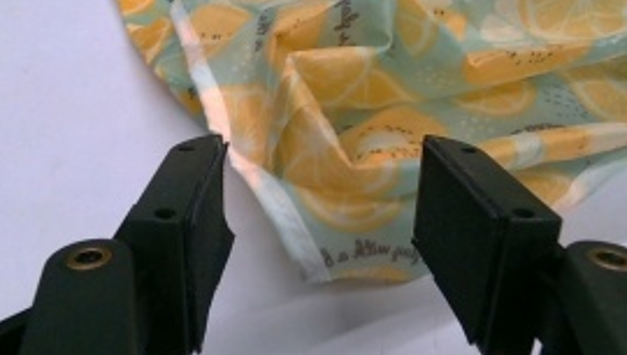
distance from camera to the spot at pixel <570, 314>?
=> 7.1 cm
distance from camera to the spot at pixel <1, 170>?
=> 19.4 cm
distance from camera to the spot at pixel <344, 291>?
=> 16.3 cm
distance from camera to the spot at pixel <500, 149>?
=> 14.0 cm
